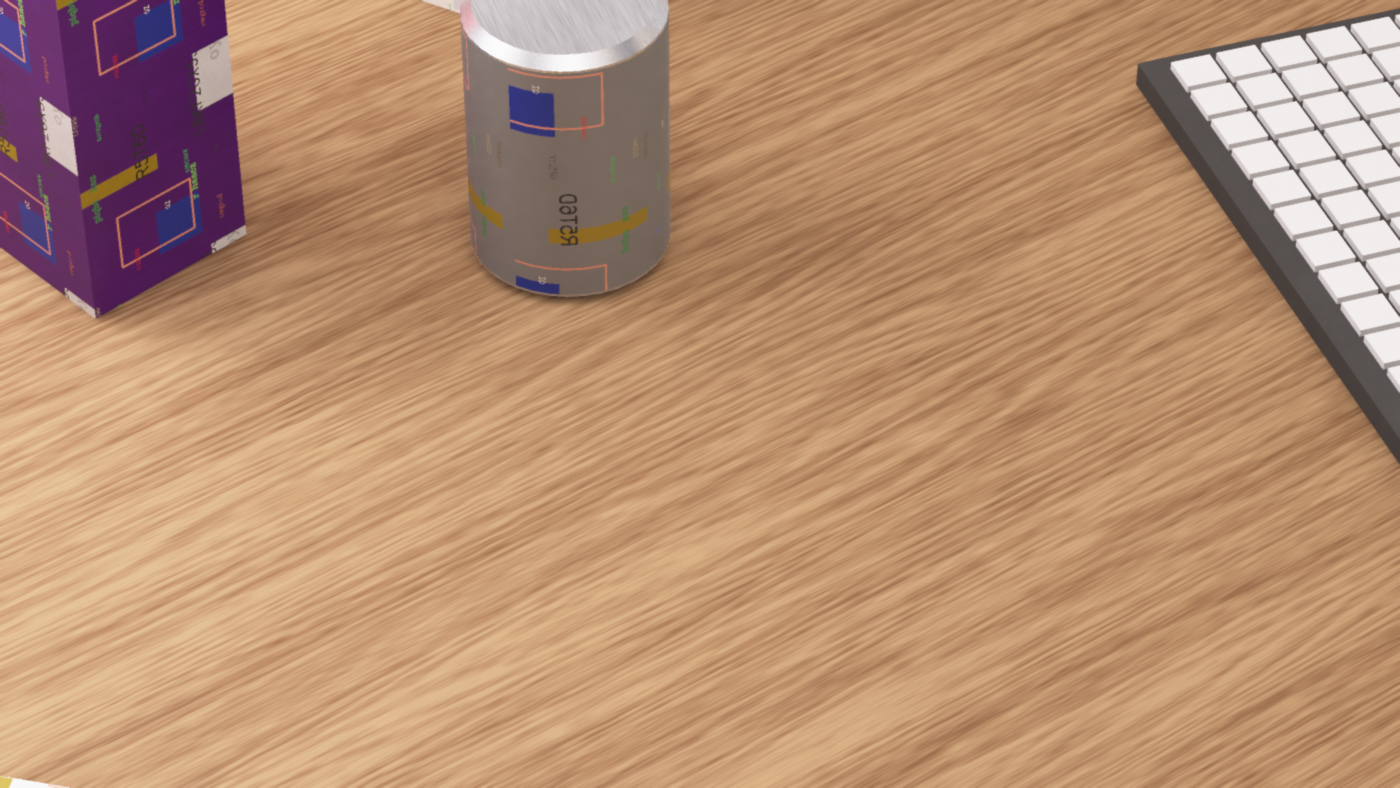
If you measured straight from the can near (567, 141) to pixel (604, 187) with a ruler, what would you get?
approximately 0.03 metres
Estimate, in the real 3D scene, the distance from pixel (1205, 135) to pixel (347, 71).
approximately 0.33 metres
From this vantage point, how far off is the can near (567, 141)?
approximately 1.49 metres
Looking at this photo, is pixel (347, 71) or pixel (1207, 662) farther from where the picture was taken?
pixel (347, 71)
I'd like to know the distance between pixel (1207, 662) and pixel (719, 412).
approximately 0.20 metres
